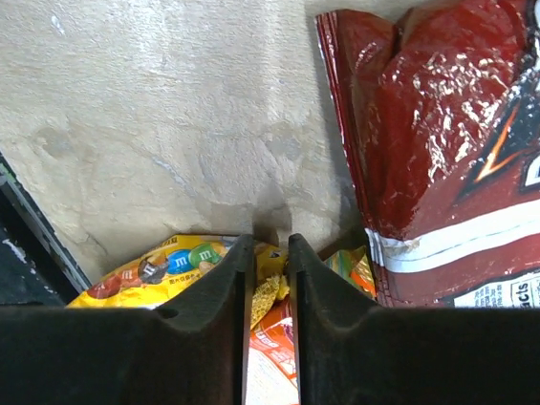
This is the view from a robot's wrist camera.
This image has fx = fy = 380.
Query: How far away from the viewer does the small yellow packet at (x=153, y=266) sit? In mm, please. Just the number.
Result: 154
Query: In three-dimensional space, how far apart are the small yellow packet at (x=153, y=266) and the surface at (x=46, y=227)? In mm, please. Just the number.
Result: 57
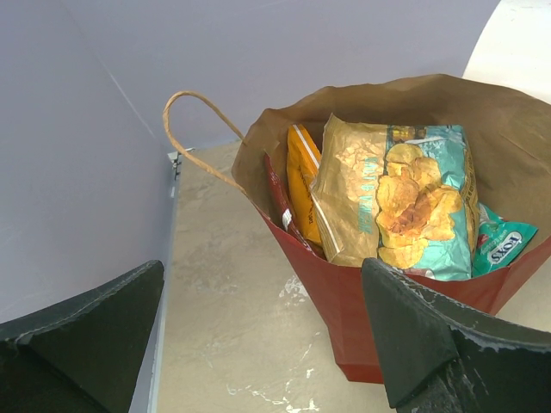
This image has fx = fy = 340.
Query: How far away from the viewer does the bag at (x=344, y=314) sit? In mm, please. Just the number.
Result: 288
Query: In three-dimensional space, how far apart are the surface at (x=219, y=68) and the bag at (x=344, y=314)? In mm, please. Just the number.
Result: 489
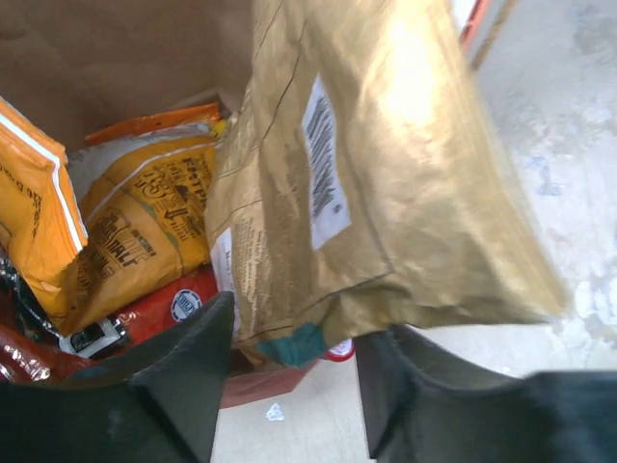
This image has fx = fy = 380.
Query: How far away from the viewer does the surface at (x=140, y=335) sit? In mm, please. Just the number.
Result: 228
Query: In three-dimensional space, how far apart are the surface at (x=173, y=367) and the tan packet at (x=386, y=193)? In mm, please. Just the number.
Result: 64
